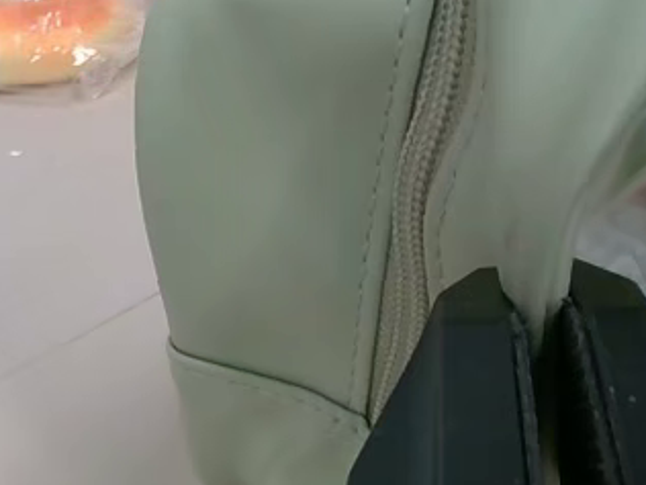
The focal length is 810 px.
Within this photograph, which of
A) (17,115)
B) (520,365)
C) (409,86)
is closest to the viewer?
(520,365)

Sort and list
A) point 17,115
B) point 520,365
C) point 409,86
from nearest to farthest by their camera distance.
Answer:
point 520,365 < point 409,86 < point 17,115

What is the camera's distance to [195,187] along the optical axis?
13.7 cm

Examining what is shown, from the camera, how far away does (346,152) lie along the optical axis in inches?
4.64

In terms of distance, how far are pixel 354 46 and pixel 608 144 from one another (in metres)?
0.043

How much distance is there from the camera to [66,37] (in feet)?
1.349

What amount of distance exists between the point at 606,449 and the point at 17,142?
1.178ft

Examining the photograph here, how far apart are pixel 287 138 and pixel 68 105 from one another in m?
0.306

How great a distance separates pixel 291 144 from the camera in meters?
0.124

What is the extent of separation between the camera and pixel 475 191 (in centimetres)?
10.0

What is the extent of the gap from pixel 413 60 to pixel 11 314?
0.222 m

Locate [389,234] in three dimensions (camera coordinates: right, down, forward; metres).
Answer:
(0.010, -0.001, 0.117)

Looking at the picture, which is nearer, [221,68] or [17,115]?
[221,68]

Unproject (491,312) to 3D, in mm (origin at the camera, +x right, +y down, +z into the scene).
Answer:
(17, 7, 80)

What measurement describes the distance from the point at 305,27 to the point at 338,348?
1.97 inches

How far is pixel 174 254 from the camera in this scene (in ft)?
0.476

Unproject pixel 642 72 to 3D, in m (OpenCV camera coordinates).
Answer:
(0.034, -0.018, 0.083)

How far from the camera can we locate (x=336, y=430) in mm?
137

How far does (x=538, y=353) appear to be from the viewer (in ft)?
0.269

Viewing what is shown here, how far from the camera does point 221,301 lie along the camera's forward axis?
0.470 feet

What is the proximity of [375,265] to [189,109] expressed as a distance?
0.039 metres

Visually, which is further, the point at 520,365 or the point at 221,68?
the point at 221,68
